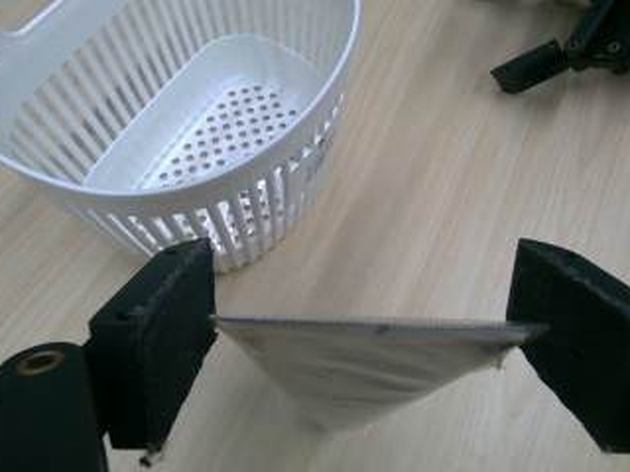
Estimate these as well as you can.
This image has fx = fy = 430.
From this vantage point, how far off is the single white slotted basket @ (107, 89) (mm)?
approx. 208 mm
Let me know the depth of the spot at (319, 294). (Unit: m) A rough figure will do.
approx. 0.23 m
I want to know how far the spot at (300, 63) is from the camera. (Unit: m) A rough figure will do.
approx. 0.25 m
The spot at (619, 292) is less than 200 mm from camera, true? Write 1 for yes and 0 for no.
1
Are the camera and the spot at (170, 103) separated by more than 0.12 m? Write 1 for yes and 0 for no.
1
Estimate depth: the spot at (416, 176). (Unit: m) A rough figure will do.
approx. 0.26 m
